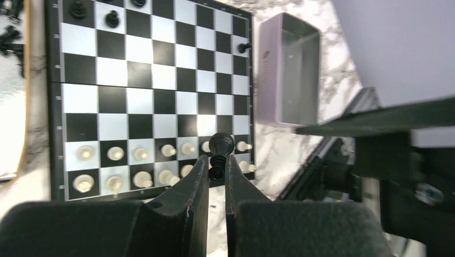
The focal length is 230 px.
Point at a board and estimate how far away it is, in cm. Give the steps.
Position in the image: (151, 77)
Edges: (48, 101), (252, 96)
Size in pixels = sqrt((252 - 48)^2 + (101 - 96)^2) = 204 px
Real size ≈ 27.3 cm
Depth = focal length * real size / size in pixels = 230 * 27.3 / 204 = 30.8 cm
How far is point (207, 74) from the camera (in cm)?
34.4
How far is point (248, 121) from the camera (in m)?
0.389
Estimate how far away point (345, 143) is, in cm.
57.5
